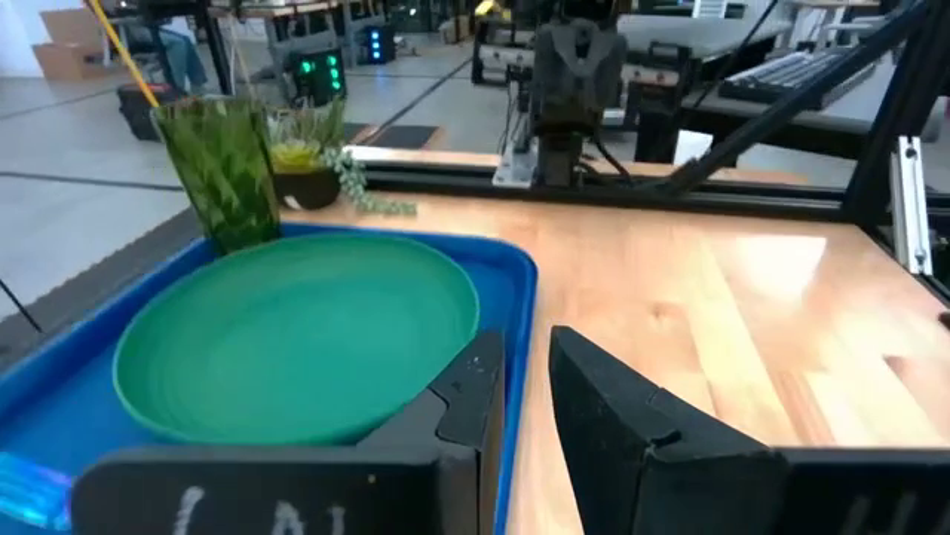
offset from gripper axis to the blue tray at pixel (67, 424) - 28.3 cm to the left, 14.7 cm down
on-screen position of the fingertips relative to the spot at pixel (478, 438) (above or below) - above
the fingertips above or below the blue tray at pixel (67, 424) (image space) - above
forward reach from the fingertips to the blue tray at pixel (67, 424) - 16.4 cm
